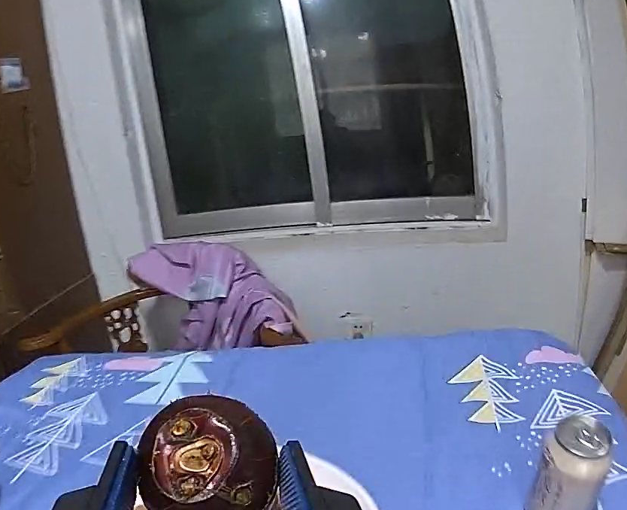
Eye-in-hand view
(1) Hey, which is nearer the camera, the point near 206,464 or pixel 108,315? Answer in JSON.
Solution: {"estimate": "point near 206,464"}
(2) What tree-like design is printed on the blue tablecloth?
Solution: triangular, pine-like trees
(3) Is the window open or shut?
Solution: shut
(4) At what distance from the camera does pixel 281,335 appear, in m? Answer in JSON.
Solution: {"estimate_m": 0.948}
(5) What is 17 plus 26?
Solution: 43
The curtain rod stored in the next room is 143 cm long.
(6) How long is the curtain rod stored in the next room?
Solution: 143 cm
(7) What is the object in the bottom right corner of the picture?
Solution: a drink can
